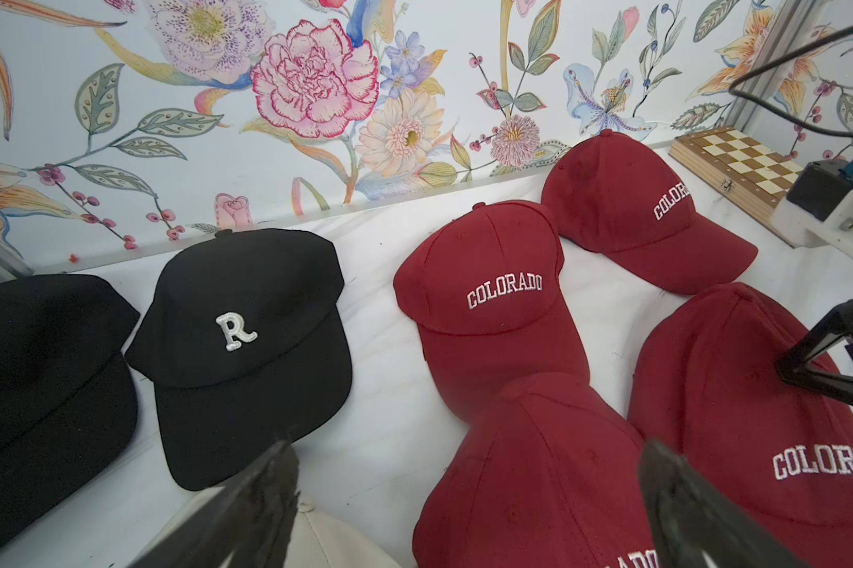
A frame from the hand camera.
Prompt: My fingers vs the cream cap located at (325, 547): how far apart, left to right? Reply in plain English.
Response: Best guess: 82mm to the left.

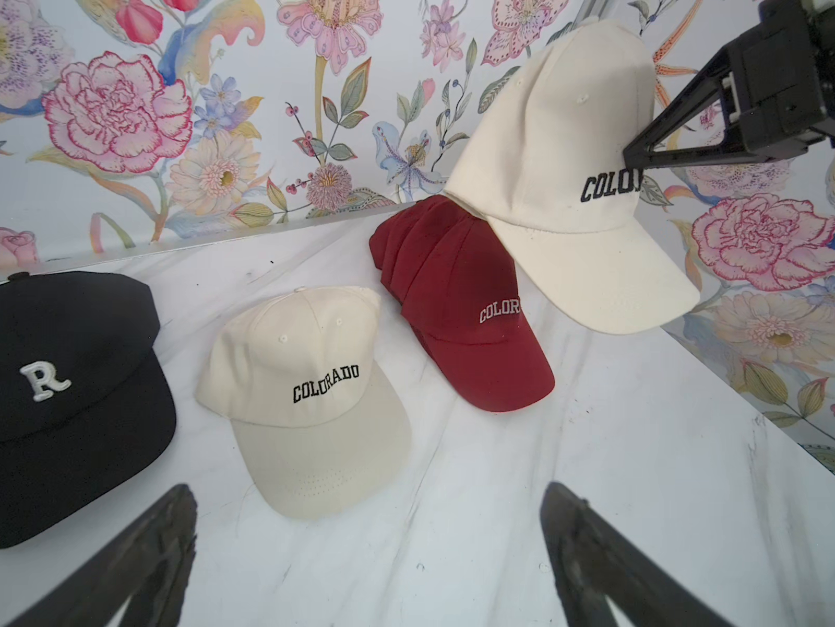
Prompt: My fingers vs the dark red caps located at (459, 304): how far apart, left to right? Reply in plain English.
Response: Best guess: 108mm to the right.

